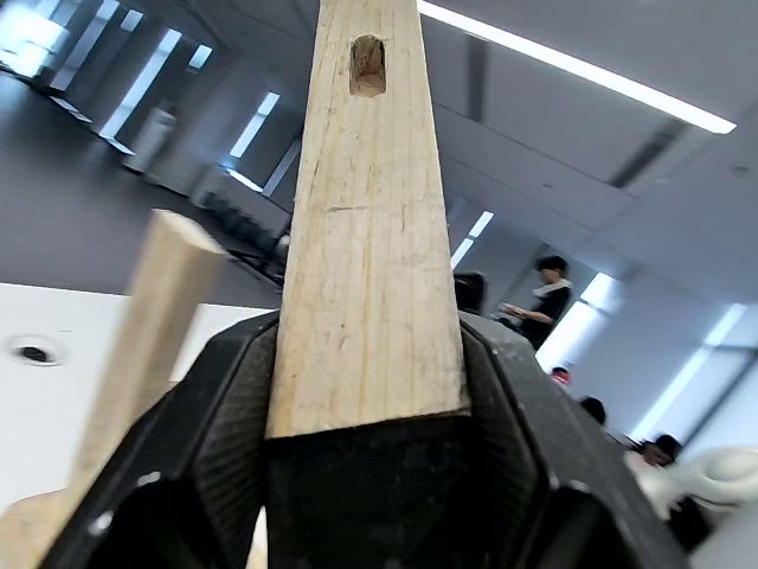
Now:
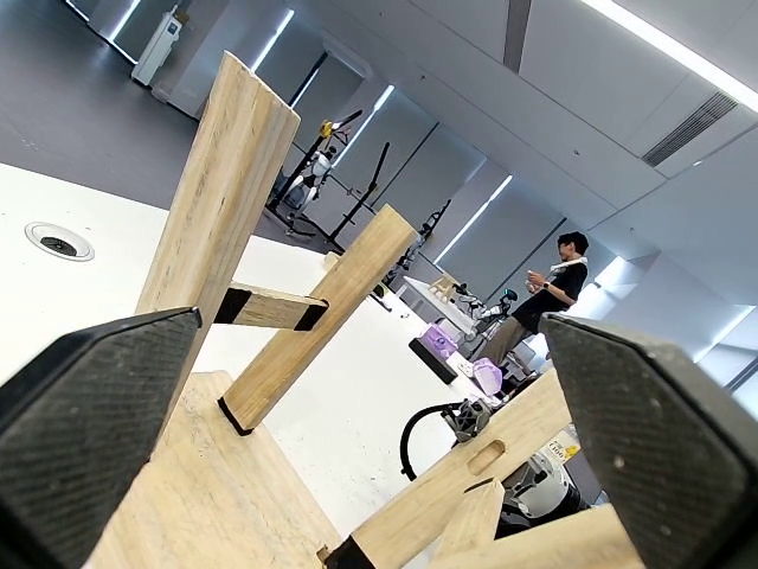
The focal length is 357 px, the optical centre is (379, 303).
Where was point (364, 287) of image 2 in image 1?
hidden
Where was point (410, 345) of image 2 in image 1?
hidden
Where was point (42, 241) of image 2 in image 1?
[19, 351]
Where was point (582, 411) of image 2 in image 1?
on the gripper
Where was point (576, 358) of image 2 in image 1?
on the gripper
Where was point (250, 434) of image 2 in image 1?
hidden
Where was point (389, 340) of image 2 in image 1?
hidden
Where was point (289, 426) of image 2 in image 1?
hidden
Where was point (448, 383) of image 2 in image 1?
hidden
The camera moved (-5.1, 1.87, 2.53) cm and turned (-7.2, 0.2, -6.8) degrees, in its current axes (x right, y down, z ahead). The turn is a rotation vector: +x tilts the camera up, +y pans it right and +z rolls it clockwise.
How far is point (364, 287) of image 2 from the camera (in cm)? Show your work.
In image 1: hidden, so can't triangulate
Depth ≈ 27.8 cm
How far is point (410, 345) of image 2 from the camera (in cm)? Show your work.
In image 1: hidden, so can't triangulate
Depth ≈ 103.9 cm
